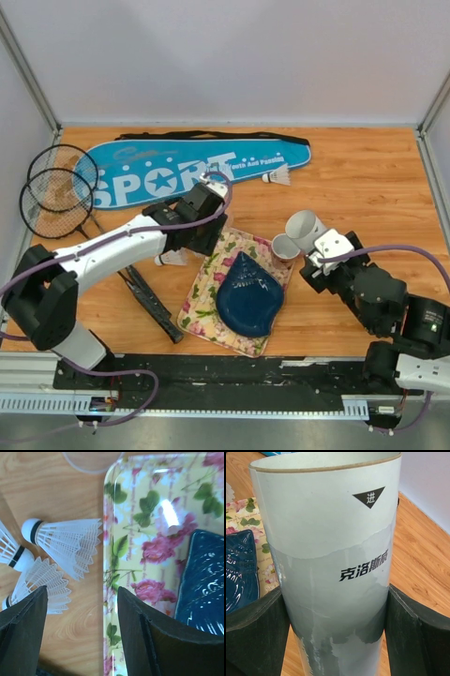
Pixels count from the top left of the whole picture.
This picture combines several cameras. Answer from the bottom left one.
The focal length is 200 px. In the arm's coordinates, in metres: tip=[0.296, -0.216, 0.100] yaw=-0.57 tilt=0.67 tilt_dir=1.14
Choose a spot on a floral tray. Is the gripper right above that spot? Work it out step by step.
Floral tray: at (134, 508)
Where the gripper would land: (89, 566)
Error right in the image ≈ 0.044 m
Error up in the image ≈ 0.063 m
Image right, in the arm's axes = (cos(yaw), sin(yaw)) = (cos(-0.57), sin(-0.57)) = (0.842, -0.540)
Image up, in the arm's axes = (-sin(yaw), cos(yaw)) = (0.540, 0.842)
Move = error right × image right + error up × image up = 0.044 × (0.842, -0.540) + 0.063 × (0.540, 0.842) = (0.071, 0.029) m
New position = tip + move = (0.296, -0.216) + (0.071, 0.029) = (0.367, -0.187) m
Length of the move = √(0.071² + 0.029²) = 0.077 m
Lined up (within 0.02 m)? 0.077 ≥ 0.02, so no
